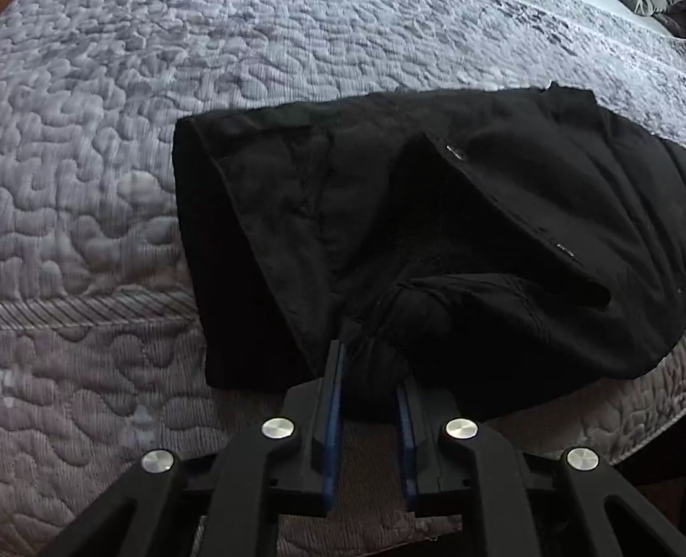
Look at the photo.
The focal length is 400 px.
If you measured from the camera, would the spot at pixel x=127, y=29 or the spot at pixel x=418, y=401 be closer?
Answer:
the spot at pixel x=418, y=401
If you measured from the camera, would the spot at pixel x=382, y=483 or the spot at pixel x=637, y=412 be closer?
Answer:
the spot at pixel x=382, y=483
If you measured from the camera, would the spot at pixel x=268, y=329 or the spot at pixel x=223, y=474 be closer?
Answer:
the spot at pixel x=223, y=474
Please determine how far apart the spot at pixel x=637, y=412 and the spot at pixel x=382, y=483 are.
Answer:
22.0 cm
